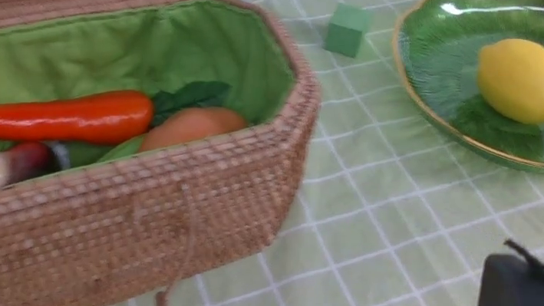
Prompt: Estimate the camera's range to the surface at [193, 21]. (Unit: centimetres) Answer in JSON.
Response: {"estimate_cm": 52.3}

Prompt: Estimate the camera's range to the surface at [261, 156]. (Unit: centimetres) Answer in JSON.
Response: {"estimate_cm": 43.2}

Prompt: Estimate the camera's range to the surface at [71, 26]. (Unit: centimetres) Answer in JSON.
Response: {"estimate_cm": 49.7}

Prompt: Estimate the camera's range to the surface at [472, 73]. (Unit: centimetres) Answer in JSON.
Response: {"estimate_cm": 66.5}

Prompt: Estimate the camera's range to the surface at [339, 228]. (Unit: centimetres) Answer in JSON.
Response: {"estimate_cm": 53.7}

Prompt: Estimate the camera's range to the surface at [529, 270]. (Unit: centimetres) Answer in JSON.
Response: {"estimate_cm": 10.8}

